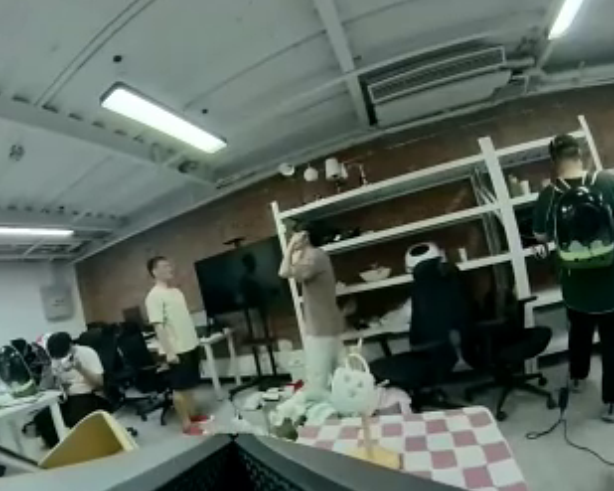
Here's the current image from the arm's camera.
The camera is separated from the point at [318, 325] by 223.6 centimeters.
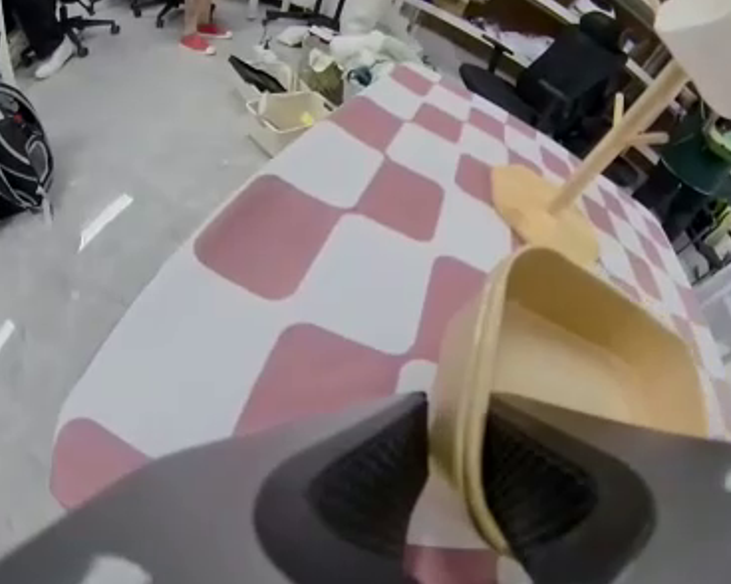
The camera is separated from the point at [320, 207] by 20.4 centimeters.
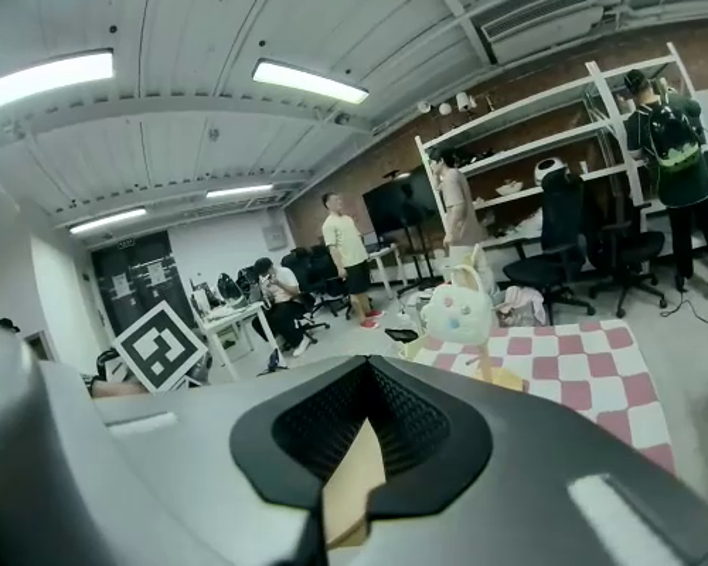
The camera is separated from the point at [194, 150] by 219.2 centimeters.
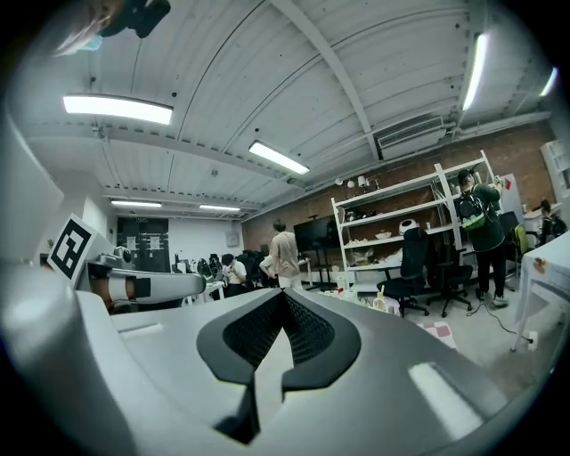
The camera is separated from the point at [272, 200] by 465.3 centimeters.
